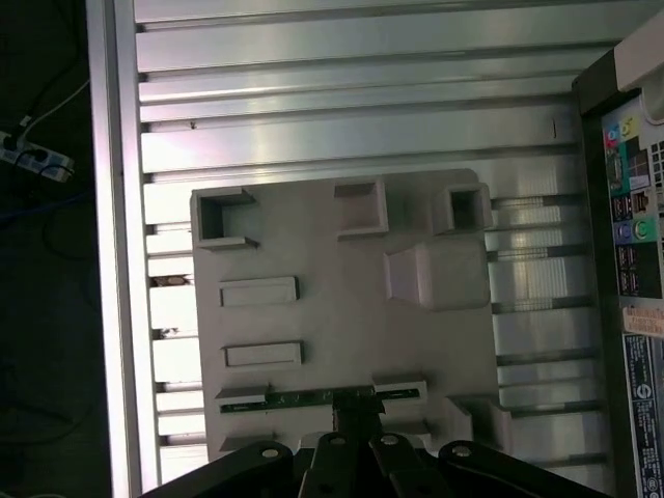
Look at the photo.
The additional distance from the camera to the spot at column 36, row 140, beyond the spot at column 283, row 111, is 83.3 cm.
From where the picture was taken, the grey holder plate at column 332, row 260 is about 30.4 cm away.
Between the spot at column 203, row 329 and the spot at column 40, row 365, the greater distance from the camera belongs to the spot at column 40, row 365.
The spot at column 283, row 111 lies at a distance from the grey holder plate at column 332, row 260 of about 12.2 cm.
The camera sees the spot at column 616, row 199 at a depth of 28.9 cm.
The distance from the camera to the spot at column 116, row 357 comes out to 30.8 cm.
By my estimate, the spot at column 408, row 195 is 30.8 cm from the camera.
